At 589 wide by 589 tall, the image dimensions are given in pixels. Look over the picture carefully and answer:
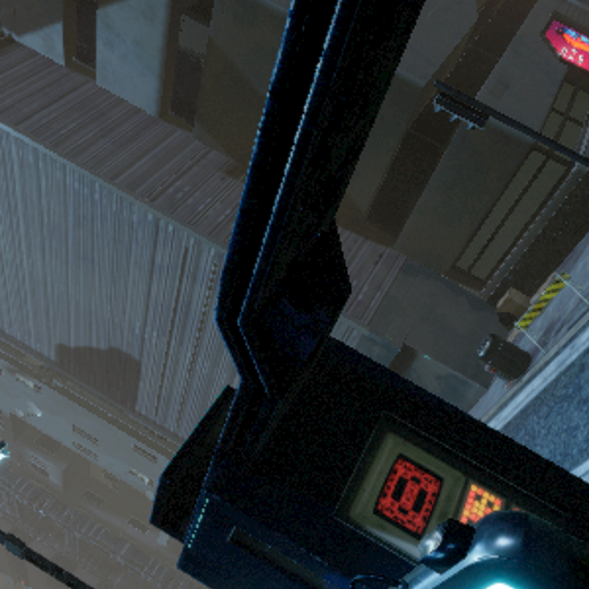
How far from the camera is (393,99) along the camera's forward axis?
14.2 meters

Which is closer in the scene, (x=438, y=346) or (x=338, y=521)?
(x=338, y=521)

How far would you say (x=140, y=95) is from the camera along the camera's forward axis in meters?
17.1

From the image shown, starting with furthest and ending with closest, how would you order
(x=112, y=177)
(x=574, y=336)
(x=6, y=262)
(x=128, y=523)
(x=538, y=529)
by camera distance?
(x=128, y=523) > (x=6, y=262) > (x=112, y=177) > (x=574, y=336) > (x=538, y=529)

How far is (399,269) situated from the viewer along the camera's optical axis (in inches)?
625

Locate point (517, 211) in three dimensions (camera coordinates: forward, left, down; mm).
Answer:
(14904, -5087, -1798)

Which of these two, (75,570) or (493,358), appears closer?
(493,358)

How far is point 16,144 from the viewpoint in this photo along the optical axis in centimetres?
1567

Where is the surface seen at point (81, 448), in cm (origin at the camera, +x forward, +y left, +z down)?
(2890, 1014, 742)

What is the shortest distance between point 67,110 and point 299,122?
1552 cm

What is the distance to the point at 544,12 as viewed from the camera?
18150mm

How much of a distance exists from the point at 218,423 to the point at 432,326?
1005 cm

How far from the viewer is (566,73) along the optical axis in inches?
650

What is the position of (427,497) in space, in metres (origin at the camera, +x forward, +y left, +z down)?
(4.51, -0.98, 1.52)

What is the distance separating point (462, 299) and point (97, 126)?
10.1m

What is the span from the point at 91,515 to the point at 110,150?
25261 mm

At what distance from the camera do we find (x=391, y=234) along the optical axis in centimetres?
1662

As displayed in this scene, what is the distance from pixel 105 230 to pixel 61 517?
20311mm

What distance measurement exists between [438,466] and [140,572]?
2997 cm

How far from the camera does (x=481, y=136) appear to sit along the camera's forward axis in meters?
13.8

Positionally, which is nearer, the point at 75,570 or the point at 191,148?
the point at 191,148

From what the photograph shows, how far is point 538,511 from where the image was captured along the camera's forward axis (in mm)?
4664

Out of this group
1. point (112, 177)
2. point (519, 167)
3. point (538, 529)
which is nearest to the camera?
point (538, 529)
